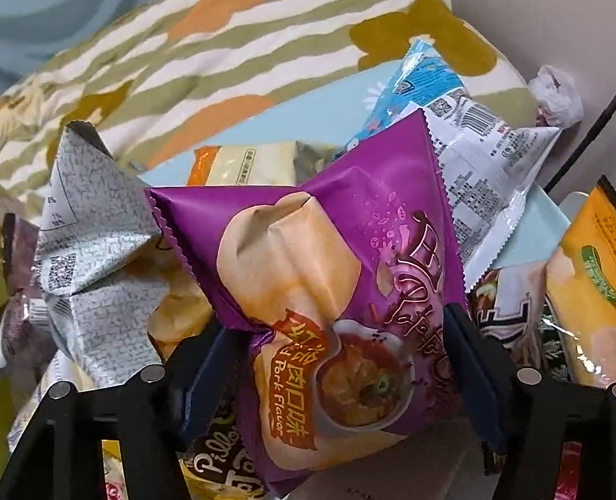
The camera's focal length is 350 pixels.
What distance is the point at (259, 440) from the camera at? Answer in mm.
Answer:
101 mm
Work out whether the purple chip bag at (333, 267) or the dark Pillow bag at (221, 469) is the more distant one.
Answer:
the dark Pillow bag
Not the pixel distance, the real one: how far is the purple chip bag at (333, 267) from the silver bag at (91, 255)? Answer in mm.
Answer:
80 mm
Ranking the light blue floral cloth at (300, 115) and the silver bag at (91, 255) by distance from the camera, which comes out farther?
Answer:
the light blue floral cloth
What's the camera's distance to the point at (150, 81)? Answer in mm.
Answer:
571 mm
